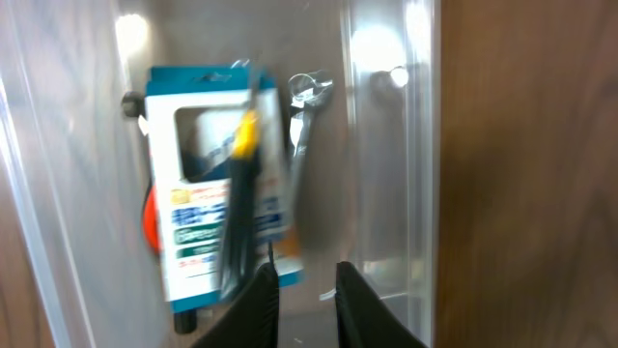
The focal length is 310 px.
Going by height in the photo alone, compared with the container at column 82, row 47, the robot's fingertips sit lower.
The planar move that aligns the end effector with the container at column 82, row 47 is 15.2 centimeters to the left and 6.1 centimeters up.
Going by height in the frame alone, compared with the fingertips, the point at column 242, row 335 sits lower.
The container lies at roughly 21.0 centimeters from the camera.
